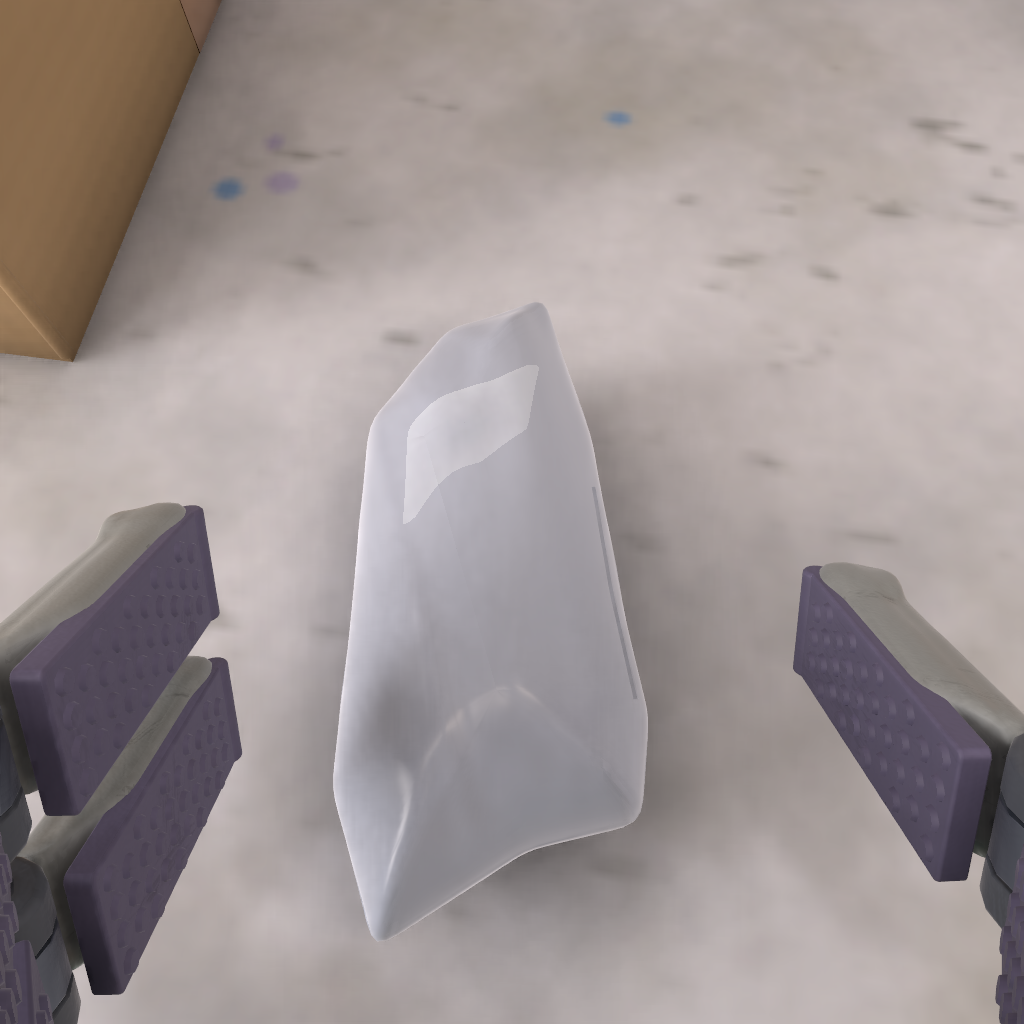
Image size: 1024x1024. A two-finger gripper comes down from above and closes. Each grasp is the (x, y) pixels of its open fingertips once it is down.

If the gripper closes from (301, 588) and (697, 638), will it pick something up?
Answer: Yes

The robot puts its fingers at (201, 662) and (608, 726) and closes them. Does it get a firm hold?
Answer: No

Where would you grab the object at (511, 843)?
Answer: [[298, 617], [661, 563]]

